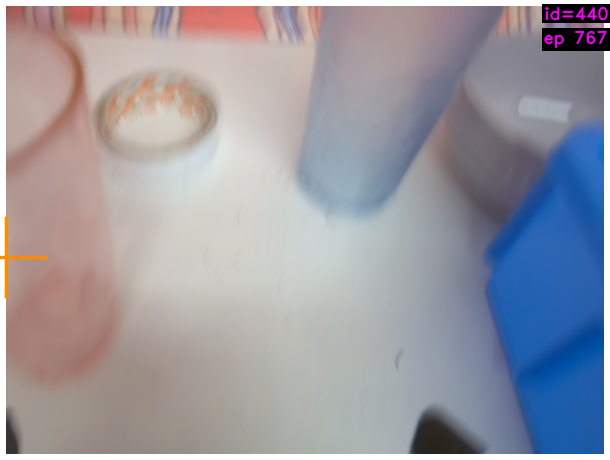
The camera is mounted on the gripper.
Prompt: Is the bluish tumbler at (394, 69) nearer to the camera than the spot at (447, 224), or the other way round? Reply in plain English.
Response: The bluish tumbler at (394, 69).

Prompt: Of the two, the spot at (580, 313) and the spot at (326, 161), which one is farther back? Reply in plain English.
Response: the spot at (326, 161)

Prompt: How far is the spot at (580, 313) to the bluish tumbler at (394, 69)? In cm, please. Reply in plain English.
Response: approx 12.0 cm

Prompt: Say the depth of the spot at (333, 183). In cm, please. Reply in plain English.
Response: 26.3 cm from the camera.

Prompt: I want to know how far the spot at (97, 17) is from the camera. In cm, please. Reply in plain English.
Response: I'd say 39.3 cm.

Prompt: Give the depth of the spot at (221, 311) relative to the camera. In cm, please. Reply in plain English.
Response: About 22.5 cm from the camera.

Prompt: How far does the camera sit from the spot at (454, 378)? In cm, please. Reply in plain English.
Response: Close to 23.3 cm.

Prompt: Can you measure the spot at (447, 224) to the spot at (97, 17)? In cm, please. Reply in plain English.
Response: Around 38.7 cm, point to point.

